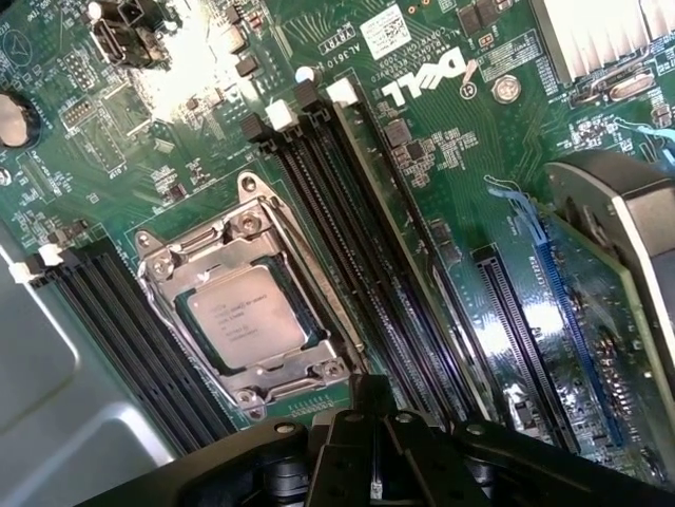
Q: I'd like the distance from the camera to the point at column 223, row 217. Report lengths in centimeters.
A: 15.9 cm.
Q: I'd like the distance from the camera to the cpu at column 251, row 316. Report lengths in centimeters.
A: 16.9 cm.
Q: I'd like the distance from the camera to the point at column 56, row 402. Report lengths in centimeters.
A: 18.3 cm.
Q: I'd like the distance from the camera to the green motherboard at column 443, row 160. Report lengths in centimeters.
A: 14.0 cm.
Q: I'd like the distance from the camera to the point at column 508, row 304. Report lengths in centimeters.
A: 14.5 cm.
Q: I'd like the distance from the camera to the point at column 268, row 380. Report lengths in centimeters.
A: 18.1 cm.
